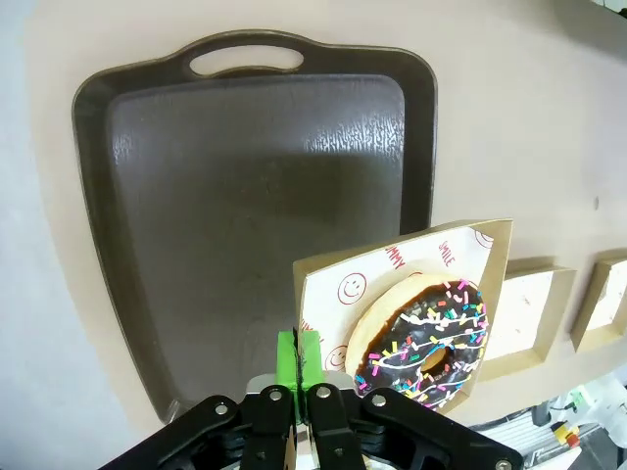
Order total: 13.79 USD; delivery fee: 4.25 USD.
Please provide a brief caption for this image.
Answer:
Gripper beside a boxed donut and dark tray
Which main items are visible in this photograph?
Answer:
Dark tray, donut, cardboard boxes, robot gripper
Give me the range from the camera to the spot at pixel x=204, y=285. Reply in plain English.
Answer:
From the viewpoint of this photo, the spot at pixel x=204, y=285 is 32.7 cm away.
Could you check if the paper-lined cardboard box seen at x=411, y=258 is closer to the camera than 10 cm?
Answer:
nope
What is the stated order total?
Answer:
The order total is 13.79 USD.
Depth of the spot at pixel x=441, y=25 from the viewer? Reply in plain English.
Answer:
The spot at pixel x=441, y=25 appears at a camera distance of 25.6 cm.
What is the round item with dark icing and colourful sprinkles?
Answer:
A donut
